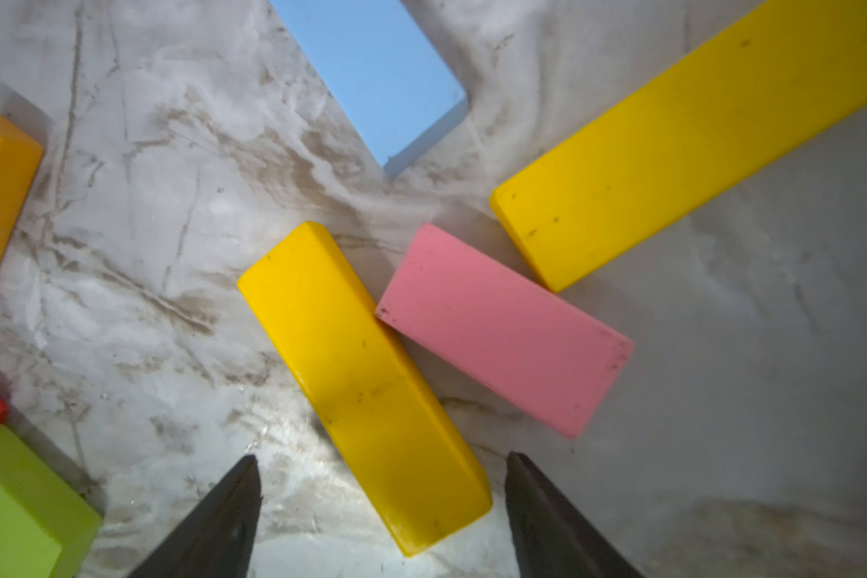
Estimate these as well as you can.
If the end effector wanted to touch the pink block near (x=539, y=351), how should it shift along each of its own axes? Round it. 0.04 metres to the right, 0.04 metres up and 0.01 metres forward to get there.
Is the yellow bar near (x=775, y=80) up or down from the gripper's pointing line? For pointing at the yellow bar near (x=775, y=80), the required vertical shift in the end effector's frame is up.
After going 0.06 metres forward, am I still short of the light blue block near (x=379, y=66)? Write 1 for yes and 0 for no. 0
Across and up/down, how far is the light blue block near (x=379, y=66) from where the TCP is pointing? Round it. Shift 0.00 metres to the left and 0.10 metres up.
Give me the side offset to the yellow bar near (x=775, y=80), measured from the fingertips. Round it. 0.09 metres to the right, roughly.
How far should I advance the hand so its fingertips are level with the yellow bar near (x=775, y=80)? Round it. Around 0.02 metres forward.
